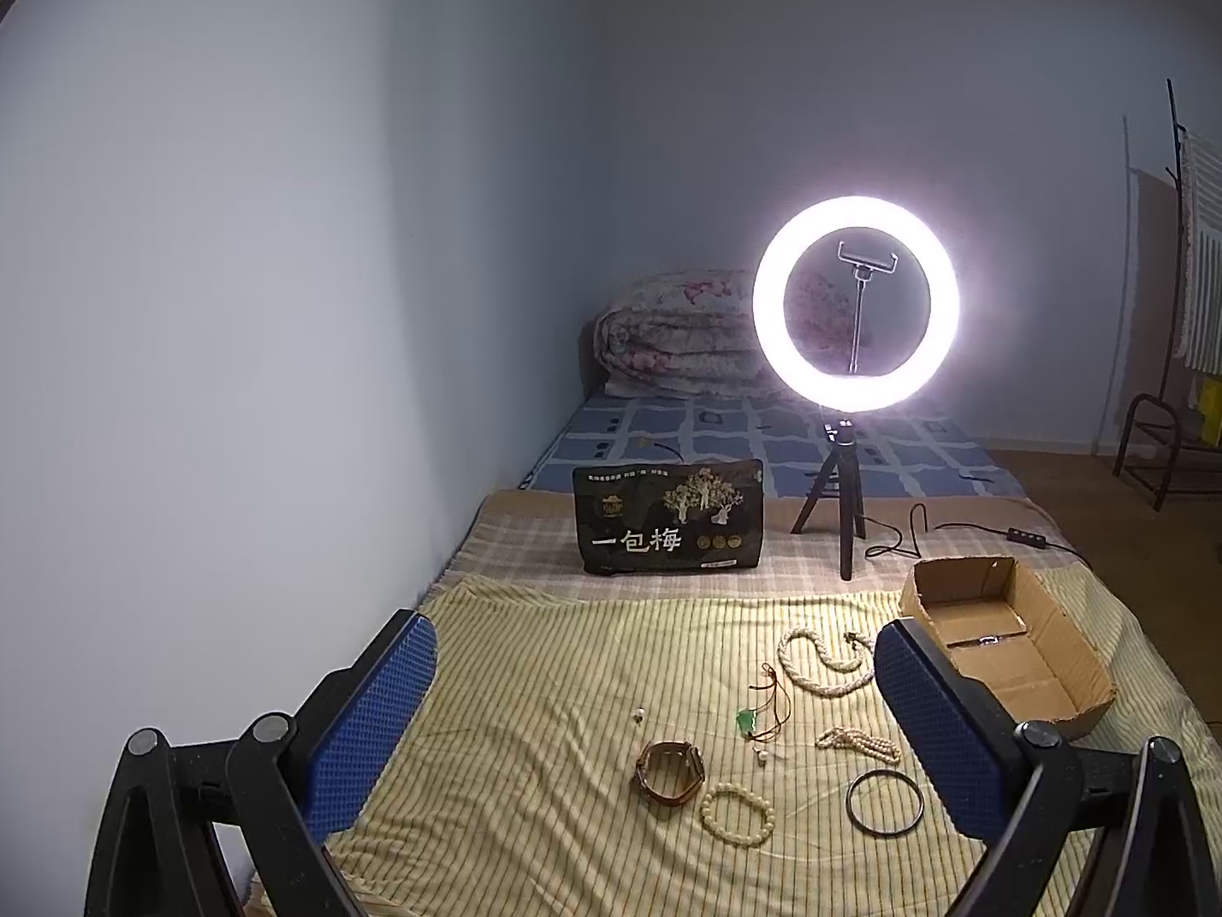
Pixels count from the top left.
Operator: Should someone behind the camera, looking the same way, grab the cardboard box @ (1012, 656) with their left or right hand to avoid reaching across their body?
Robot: right
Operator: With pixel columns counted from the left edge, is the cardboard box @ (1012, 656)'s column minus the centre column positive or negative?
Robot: positive
